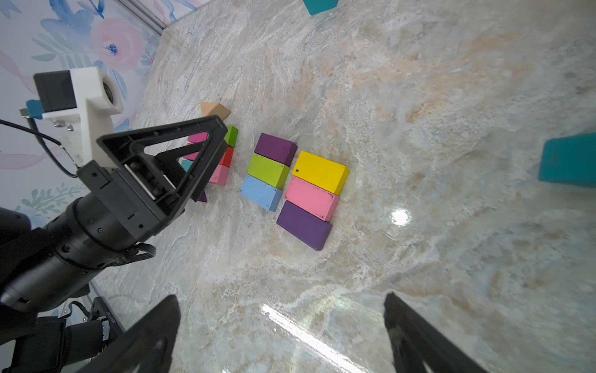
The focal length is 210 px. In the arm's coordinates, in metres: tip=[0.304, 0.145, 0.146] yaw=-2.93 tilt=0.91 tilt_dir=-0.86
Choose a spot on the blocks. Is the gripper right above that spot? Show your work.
Blocks: at (319, 171)
Going straight down, the gripper lands at: (358, 279)
Gap right in the image ≈ -0.029 m
Gap up in the image ≈ 0.106 m
Image right, in the arm's axes = (cos(yaw), sin(yaw)) = (cos(-2.93), sin(-2.93)) = (-0.978, -0.210)
Image up, in the arm's axes = (-sin(yaw), cos(yaw)) = (0.210, -0.978)
Move = gap right × image right + gap up × image up = -0.029 × (-0.978, -0.210) + 0.106 × (0.210, -0.978) = (0.051, -0.098) m
Target = tip + move = (0.304, 0.145) + (0.051, -0.098) = (0.355, 0.047) m
Distance to move = √(0.051² + (-0.098)²) = 0.110 m
Lined up (within 0.02 m)? 0.110 ≥ 0.02, so no
